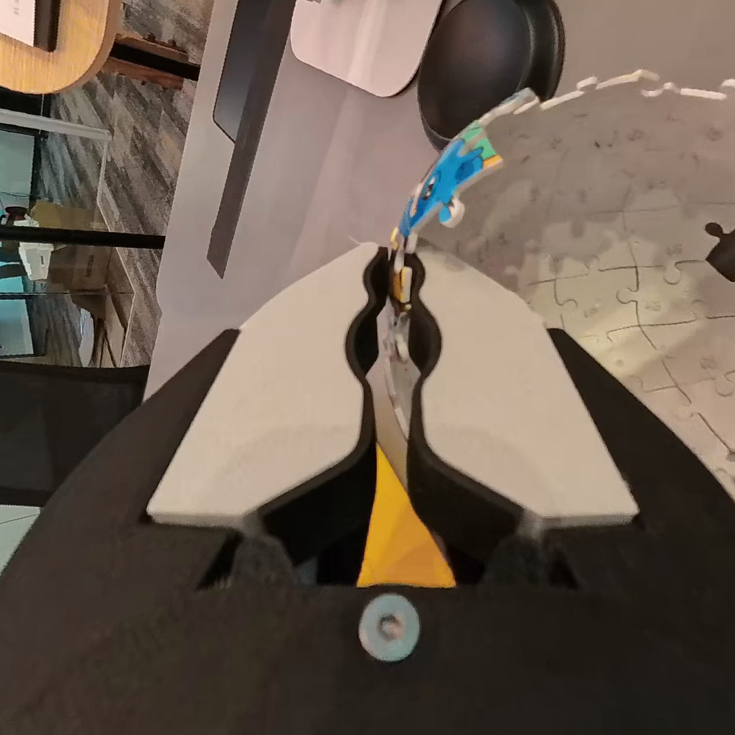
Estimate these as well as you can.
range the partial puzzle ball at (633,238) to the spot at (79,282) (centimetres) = 426.4
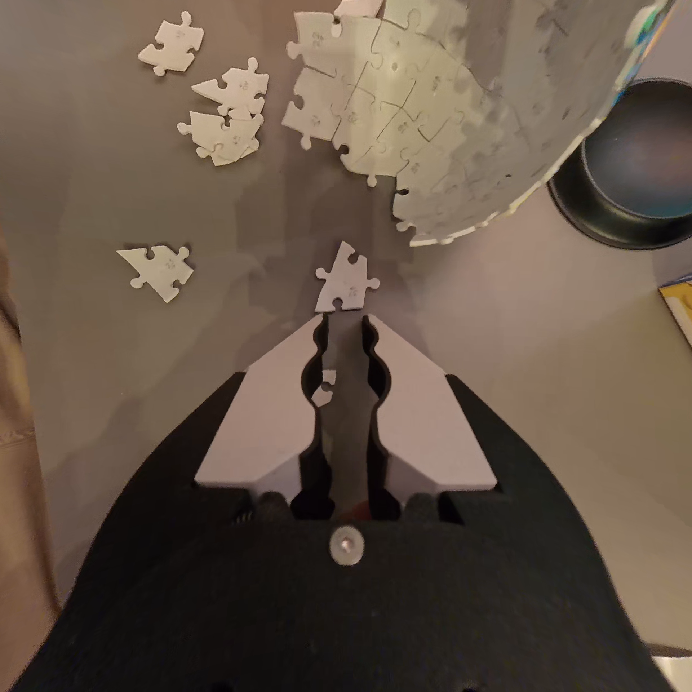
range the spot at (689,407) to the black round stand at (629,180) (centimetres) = 11.6
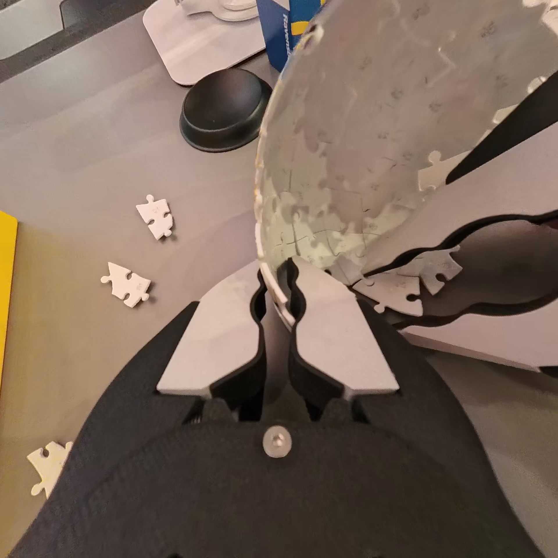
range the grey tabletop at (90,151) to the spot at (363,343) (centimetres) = 30.2
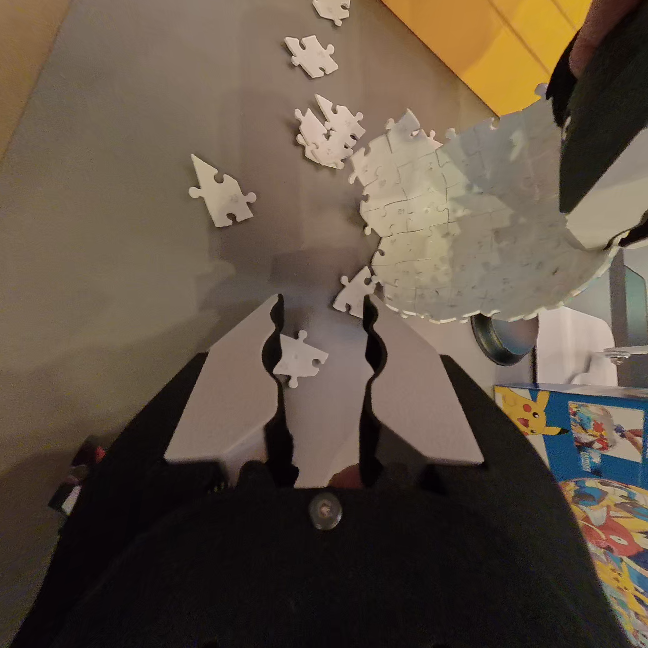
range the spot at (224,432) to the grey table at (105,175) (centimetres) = 15.0
